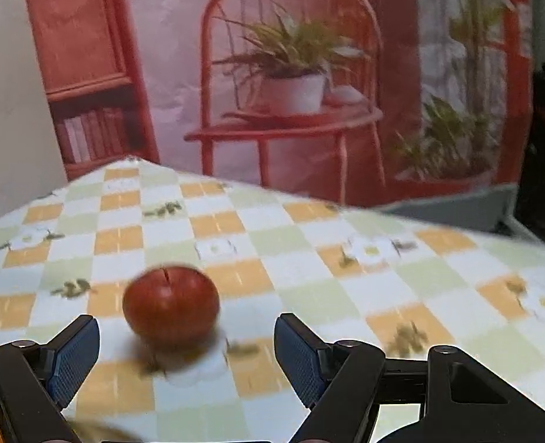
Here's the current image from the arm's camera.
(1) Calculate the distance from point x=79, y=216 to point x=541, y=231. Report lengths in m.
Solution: 1.297 metres
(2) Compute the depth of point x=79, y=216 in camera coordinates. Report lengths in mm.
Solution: 528 millimetres
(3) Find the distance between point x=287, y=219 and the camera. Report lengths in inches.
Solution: 19.6 inches
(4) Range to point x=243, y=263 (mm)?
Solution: 420 millimetres
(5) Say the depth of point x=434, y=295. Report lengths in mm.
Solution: 358 millimetres
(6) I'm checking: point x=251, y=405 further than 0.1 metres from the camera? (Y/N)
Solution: Y
